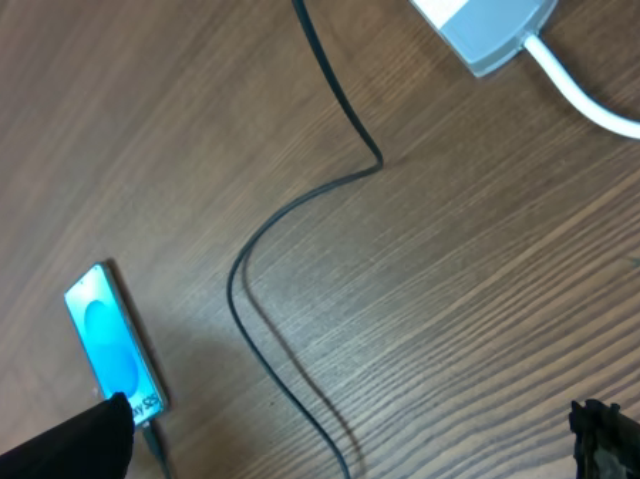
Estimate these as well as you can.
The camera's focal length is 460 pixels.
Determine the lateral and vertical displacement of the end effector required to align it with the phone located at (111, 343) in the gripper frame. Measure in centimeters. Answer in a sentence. The sideways and vertical offset from the gripper's axis to the phone located at (111, 343) is 21.8 cm left and 16.9 cm down.
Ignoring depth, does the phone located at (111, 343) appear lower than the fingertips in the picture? No.
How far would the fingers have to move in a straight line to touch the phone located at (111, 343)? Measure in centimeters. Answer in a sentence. Distance from the claw tips to the phone located at (111, 343) is estimated at 38.1 cm.
